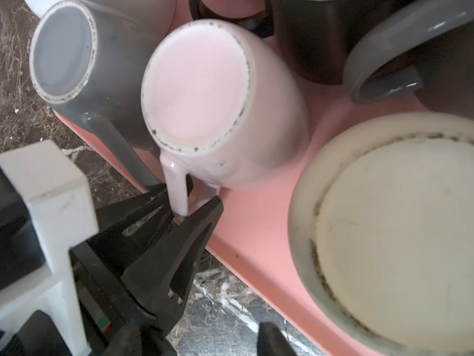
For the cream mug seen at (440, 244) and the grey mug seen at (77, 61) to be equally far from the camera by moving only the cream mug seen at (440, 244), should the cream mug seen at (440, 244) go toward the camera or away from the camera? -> Away from the camera.
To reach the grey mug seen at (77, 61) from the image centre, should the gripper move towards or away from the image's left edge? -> Towards.
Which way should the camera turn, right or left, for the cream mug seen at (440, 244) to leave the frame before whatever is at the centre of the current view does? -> Left.
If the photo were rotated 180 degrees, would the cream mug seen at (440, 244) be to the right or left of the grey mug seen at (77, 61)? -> Left.
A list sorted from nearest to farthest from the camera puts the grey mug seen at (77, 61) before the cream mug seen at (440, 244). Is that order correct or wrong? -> Wrong.
